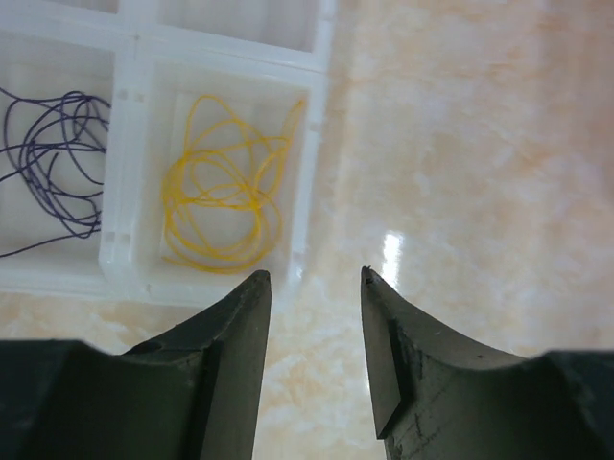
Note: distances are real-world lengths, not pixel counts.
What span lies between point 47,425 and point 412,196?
33.7cm

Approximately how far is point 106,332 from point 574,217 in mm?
456

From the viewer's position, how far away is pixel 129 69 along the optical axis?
22.5 centimetres

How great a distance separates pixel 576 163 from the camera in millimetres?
371

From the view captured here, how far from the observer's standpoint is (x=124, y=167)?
23.0cm

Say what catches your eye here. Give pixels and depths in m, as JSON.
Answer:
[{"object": "white plastic divided tray", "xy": [312, 144], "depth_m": 0.253}, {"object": "beige marbled desk", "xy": [480, 144], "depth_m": 0.352}]

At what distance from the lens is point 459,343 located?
76 millimetres

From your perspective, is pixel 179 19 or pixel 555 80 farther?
pixel 555 80

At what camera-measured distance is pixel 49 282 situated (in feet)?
0.857

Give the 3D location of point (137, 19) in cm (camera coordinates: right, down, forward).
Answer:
(-10.5, -12.7, 22.3)

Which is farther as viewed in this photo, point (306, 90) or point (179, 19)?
point (179, 19)

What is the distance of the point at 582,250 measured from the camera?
38.3cm

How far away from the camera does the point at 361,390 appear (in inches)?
14.10

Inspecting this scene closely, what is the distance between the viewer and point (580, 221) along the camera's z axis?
0.379m

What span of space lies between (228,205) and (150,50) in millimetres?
130

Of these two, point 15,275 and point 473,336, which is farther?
point 473,336

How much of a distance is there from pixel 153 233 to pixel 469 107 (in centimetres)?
29.8

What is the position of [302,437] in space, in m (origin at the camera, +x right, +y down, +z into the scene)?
(-0.009, 0.197, 0.354)
